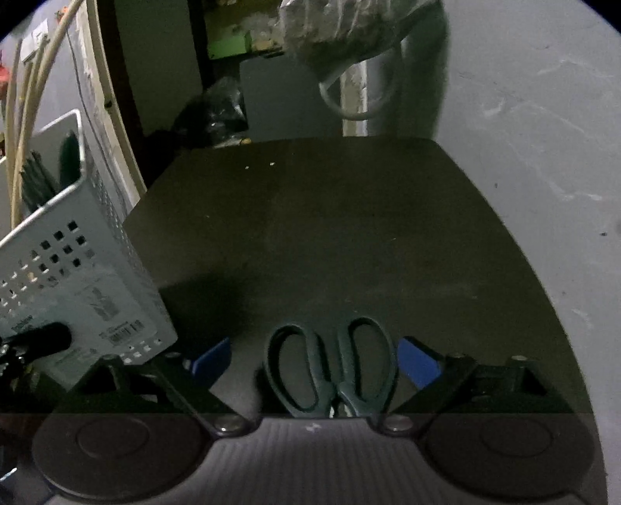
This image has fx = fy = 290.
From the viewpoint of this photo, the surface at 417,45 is 16.1 inches away.
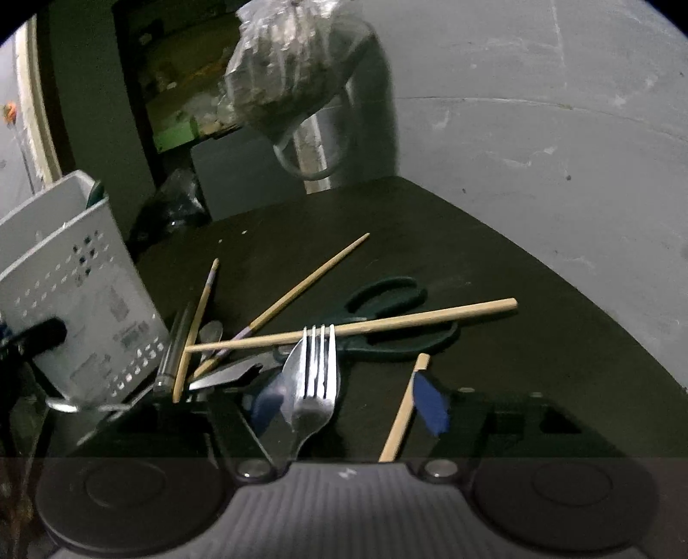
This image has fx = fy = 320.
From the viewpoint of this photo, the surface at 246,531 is 1.5 inches away.
